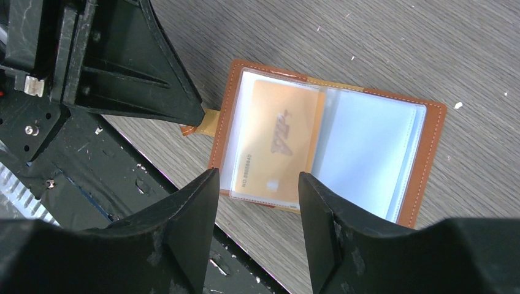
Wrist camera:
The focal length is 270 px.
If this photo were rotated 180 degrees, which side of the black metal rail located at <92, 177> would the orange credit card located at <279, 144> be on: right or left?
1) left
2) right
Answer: 1
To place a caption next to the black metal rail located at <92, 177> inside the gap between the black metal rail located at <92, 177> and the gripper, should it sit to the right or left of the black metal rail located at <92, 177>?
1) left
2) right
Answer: 2
